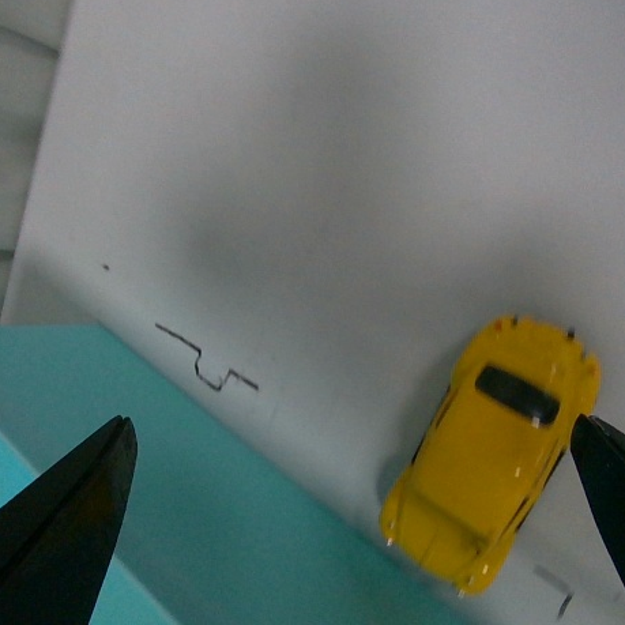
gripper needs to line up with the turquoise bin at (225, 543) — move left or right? left
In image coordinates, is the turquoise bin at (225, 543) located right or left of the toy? left
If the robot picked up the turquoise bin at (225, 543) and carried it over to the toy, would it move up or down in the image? up
